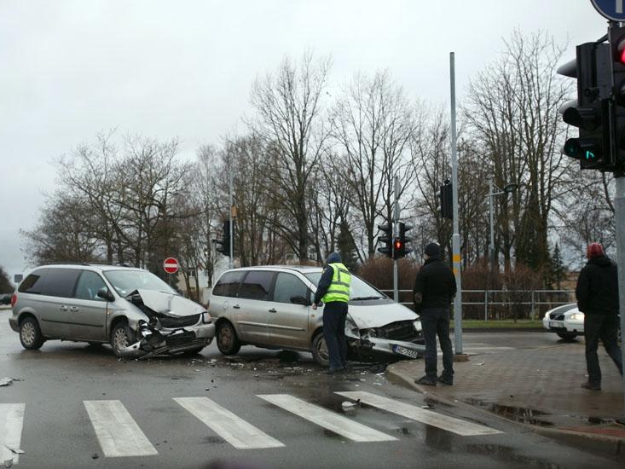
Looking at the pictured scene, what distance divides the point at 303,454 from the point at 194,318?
838 centimetres

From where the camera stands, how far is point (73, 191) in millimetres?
45793

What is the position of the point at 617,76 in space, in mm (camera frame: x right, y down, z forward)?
(2853, -1478, 6813)

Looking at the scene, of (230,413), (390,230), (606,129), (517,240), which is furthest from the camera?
(517,240)

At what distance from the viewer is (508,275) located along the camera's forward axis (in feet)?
99.2

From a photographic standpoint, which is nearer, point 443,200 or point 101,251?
point 443,200

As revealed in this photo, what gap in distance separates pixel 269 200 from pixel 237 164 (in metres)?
5.87

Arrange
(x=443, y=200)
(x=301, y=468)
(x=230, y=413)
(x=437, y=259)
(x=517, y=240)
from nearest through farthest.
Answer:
(x=301, y=468) < (x=230, y=413) < (x=437, y=259) < (x=443, y=200) < (x=517, y=240)

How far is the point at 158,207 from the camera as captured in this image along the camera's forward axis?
147 feet

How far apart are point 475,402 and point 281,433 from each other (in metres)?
2.82

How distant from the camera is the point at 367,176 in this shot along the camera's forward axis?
47.7m

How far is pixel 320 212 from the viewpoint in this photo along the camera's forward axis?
168ft

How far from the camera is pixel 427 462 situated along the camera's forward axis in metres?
5.97

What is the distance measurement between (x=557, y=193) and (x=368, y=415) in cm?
3531

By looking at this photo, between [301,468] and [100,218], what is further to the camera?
[100,218]

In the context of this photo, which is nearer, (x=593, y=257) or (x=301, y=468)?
(x=301, y=468)

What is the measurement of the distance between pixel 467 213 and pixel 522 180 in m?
4.86

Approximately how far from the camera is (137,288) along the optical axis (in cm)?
1465

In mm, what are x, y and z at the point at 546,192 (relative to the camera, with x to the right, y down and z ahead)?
(13171, -2371, 40982)

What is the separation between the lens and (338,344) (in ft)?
39.0

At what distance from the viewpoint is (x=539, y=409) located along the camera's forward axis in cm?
815

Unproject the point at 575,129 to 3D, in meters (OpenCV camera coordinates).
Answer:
(13.53, -5.43, 37.57)

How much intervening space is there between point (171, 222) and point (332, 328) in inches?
1364
